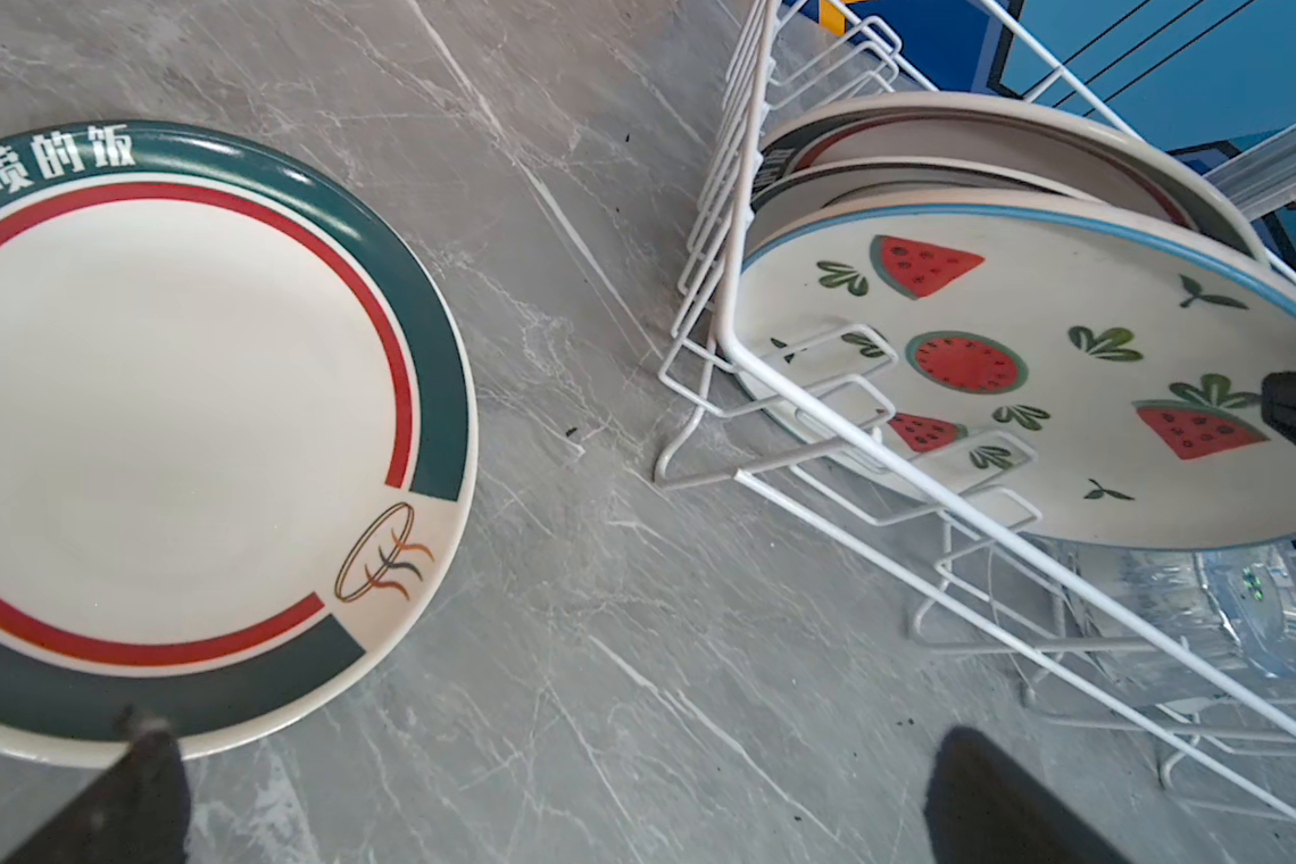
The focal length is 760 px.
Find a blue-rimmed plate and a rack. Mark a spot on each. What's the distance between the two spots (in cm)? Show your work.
Blue-rimmed plate: at (118, 429), depth ≈ 22.4 cm
Rack: at (937, 557), depth ≈ 38.7 cm
Offset in the image plane ≈ 32.9 cm
Depth offset = 38.7 − 22.4 = 16.3 cm
Distance = √(offset in the image plane² + depth offset²) = √(32.9² + 16.3²) = 36.7 cm
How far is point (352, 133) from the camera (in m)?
0.32
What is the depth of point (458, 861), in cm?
22.6
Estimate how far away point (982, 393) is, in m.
0.28
